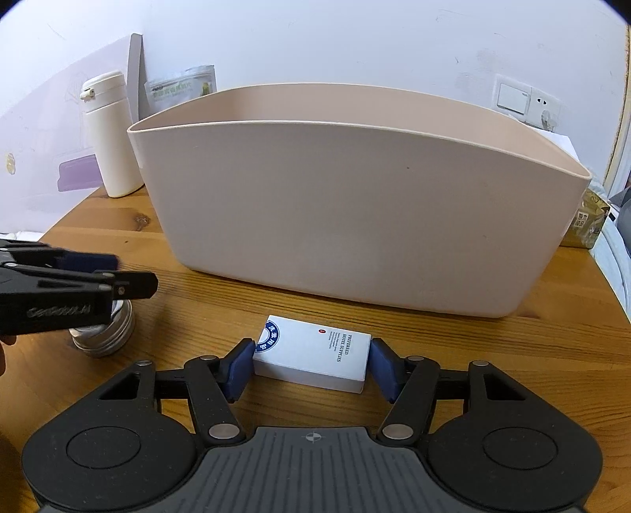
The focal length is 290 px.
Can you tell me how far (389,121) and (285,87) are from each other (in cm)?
11.6

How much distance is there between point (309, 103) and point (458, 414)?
0.305m

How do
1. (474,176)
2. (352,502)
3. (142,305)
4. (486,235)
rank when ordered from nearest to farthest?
1. (352,502)
2. (474,176)
3. (486,235)
4. (142,305)

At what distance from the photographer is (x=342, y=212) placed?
0.135m

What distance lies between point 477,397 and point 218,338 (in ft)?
0.491

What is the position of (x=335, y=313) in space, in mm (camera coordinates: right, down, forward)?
(14, 23, 188)

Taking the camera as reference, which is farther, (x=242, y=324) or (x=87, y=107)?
(x=87, y=107)

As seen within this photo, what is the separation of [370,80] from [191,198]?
502 mm

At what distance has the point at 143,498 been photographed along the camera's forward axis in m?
0.033

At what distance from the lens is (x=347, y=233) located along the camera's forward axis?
0.144m

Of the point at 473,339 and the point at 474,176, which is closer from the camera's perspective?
the point at 474,176

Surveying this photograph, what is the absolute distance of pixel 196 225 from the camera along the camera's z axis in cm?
17.0

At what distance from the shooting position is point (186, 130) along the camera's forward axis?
0.120 meters

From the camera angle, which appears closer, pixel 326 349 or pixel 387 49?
pixel 326 349

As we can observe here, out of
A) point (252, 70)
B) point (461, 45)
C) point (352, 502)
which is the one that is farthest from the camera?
point (252, 70)

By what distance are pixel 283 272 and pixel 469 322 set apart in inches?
5.05

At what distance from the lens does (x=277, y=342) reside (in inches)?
5.38

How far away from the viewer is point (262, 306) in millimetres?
193

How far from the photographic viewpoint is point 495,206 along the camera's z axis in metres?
0.113

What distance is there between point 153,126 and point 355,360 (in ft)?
0.677

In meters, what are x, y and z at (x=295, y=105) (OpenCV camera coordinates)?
(-0.019, -0.185, 0.278)

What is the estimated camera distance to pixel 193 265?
20.4 cm

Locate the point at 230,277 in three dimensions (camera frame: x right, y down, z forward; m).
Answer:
(-0.057, 0.000, 0.199)
